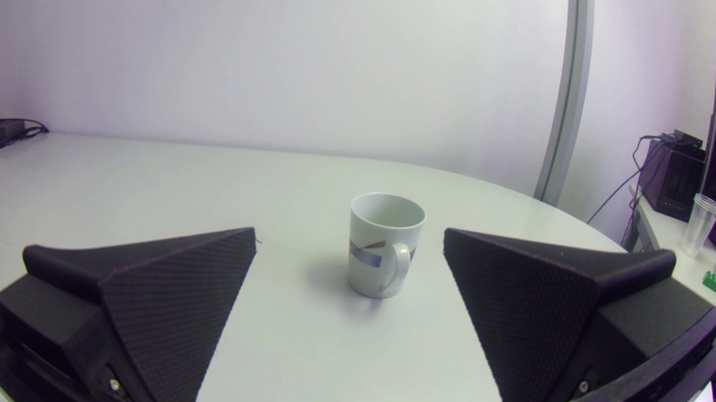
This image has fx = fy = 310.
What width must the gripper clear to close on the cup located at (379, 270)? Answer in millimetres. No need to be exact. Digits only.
67
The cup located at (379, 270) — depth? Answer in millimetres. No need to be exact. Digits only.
304
